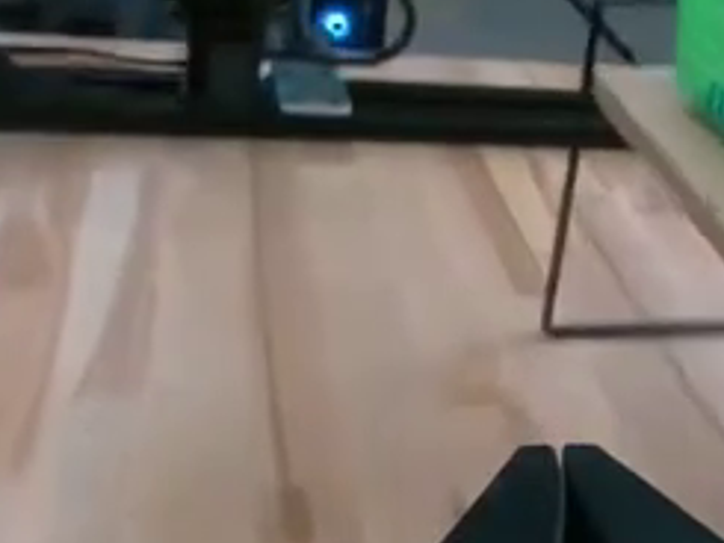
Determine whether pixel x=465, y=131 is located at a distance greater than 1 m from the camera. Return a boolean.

false

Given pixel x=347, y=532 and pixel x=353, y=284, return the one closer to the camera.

pixel x=347, y=532

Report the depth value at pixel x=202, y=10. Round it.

0.66 m

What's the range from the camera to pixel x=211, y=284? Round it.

0.54 m

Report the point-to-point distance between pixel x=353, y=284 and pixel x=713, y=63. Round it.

0.24 m

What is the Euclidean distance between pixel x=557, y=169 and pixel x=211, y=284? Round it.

0.29 m

